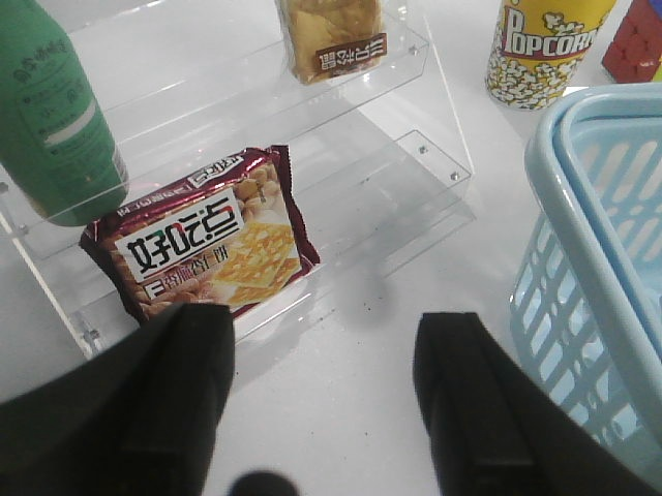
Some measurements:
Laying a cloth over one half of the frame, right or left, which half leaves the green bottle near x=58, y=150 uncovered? right
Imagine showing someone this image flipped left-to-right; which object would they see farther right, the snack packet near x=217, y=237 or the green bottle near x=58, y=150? the green bottle
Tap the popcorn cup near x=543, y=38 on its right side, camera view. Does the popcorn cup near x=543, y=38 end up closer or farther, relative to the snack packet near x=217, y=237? closer
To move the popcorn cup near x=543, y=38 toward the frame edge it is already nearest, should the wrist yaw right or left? left
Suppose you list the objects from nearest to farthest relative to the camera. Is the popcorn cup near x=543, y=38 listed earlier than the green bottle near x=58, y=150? no
